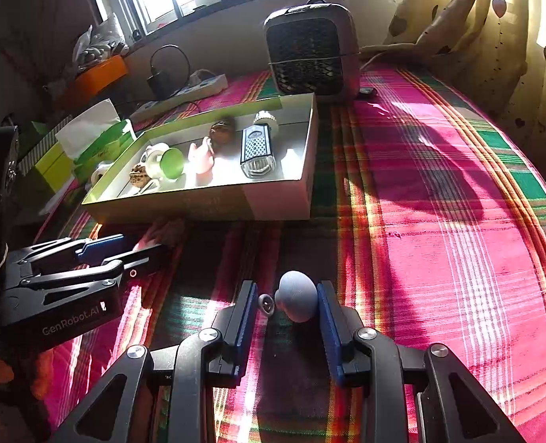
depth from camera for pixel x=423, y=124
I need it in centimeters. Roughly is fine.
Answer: 21 centimeters
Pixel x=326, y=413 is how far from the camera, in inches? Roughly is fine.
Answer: 3 inches
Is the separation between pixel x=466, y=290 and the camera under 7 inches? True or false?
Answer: True
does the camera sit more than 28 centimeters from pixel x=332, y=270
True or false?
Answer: False
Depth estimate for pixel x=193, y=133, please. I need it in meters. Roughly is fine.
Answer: 0.29 meters
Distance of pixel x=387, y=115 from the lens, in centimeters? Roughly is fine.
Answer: 23 centimeters
